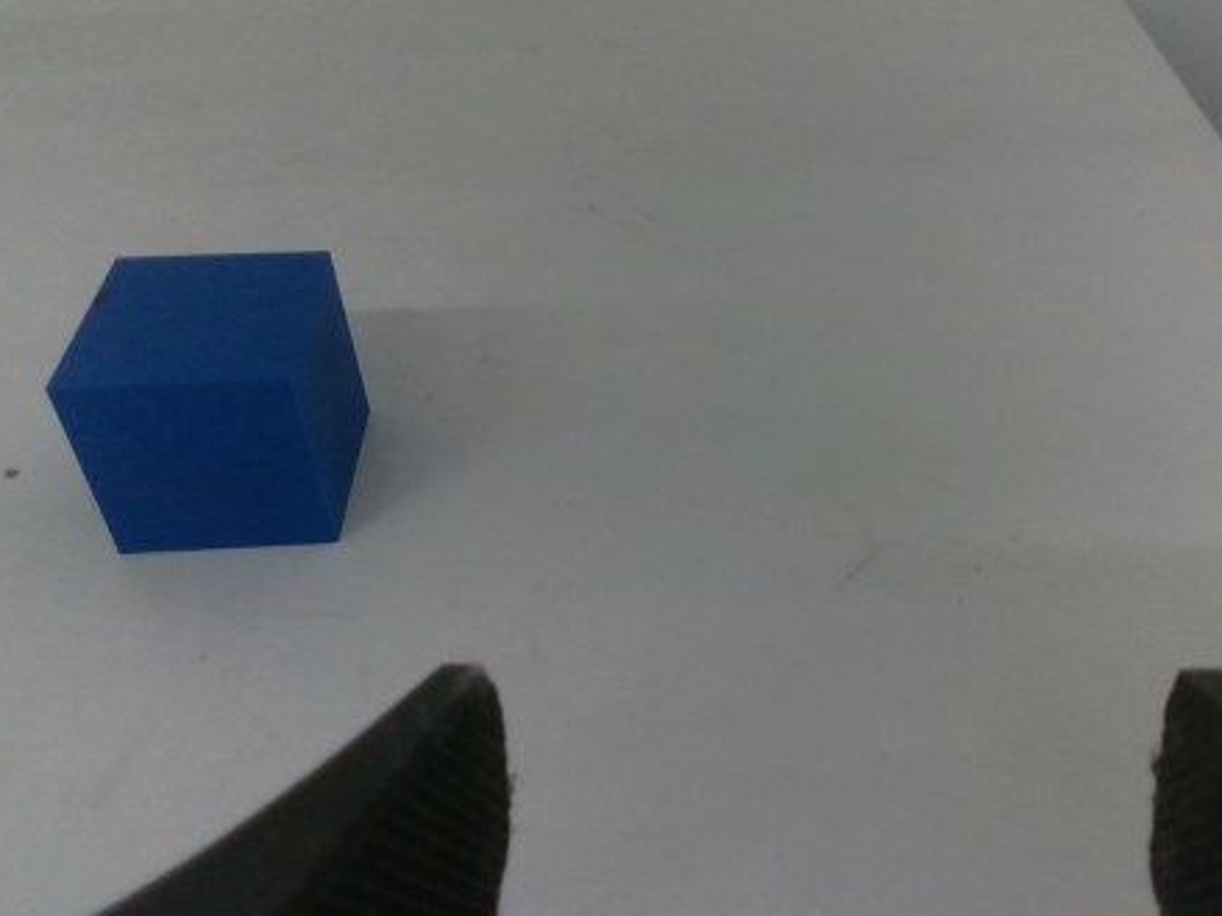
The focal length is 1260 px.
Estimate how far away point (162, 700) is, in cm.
26.9
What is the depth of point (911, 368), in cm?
36.2
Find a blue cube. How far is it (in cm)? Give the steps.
Location: (204, 388)
Opposite edges: (57, 409), (363, 392)
Span in pixels = sqrt((363 - 57)^2 + (409 - 392)^2) = 306 px
Actual span: about 7.2 cm
Depth = focal length * actual span / span in pixels = 1260 * 7.2 / 306 = 29.6 cm
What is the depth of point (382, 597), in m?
0.292
